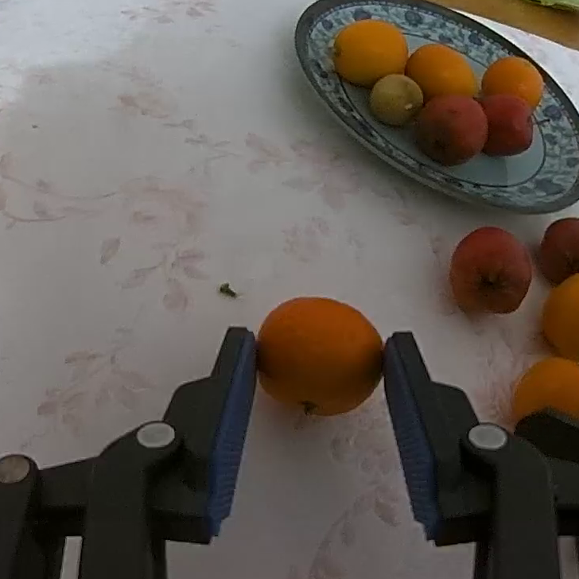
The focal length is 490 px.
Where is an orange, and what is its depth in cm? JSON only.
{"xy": [320, 351], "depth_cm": 11.4}
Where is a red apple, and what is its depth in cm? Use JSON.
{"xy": [492, 265], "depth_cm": 15.8}
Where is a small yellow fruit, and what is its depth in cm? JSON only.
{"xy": [395, 96], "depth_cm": 20.9}
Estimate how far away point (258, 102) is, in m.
0.214
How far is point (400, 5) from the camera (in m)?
0.289
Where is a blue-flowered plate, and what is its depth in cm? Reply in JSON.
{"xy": [549, 175], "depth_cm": 23.3}
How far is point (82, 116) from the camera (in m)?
0.181
